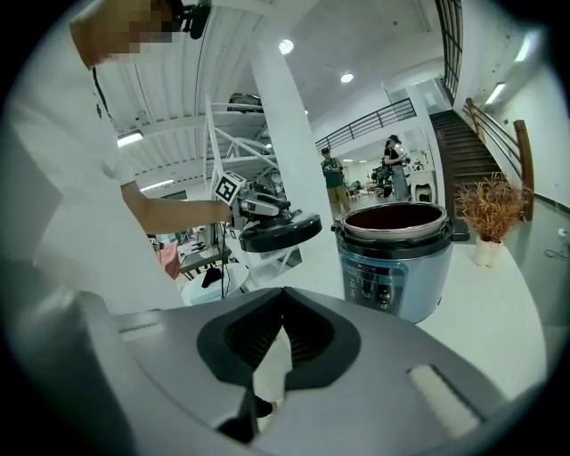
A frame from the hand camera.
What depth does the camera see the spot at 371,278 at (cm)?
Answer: About 18.2 cm.
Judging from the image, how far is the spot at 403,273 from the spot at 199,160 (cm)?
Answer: Straight line: 480.6 cm.
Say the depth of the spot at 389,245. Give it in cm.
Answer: I'd estimate 16.5 cm.
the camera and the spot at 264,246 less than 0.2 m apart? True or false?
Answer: false
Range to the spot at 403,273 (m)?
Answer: 0.148 m.
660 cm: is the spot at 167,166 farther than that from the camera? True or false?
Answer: false
